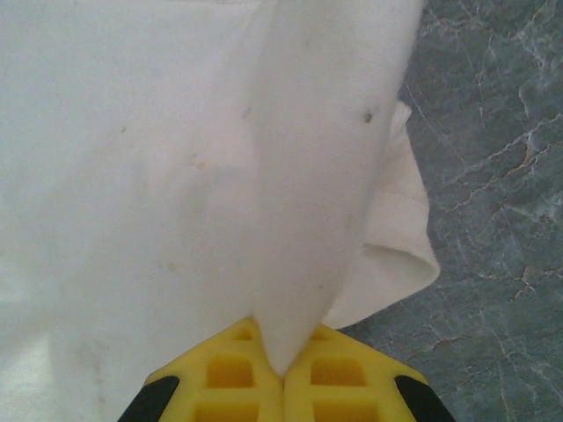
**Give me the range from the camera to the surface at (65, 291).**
About 15.6 cm.

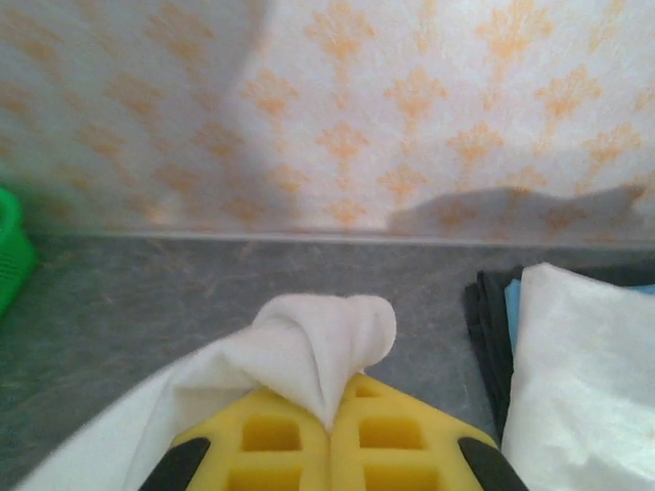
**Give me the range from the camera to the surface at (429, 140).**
About 43.1 cm.

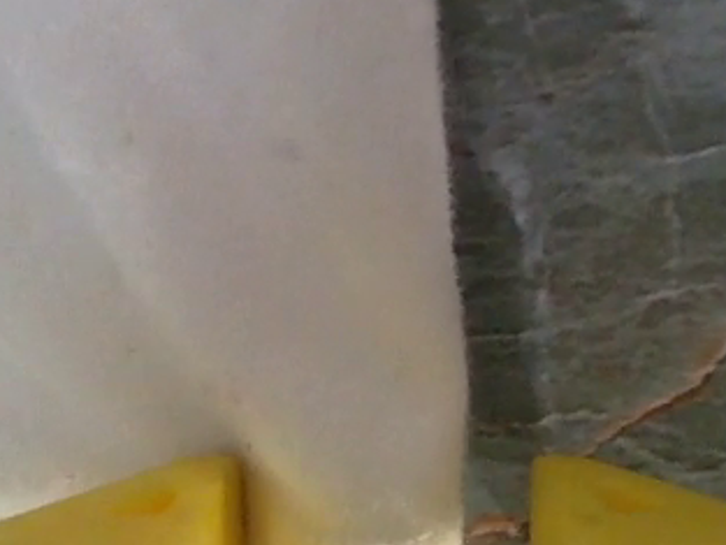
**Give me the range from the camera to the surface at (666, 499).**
About 8.0 cm.

